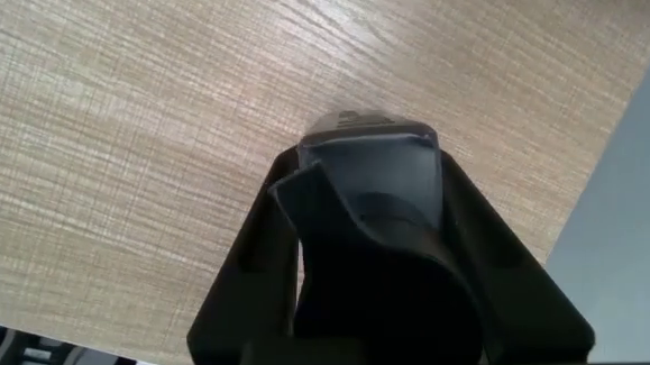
the spot at pixel x=219, y=176 z-depth = 19 centimetres
distance between the spot at pixel x=219, y=176 and the spot at pixel x=195, y=63 = 6 centimetres
the spot at pixel x=9, y=169 range from camera = 17 centimetres
real distance the spot at pixel x=218, y=127 to the spot at pixel x=40, y=47 = 8 centimetres
sensor-to-spot at pixel x=195, y=63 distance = 18 centimetres
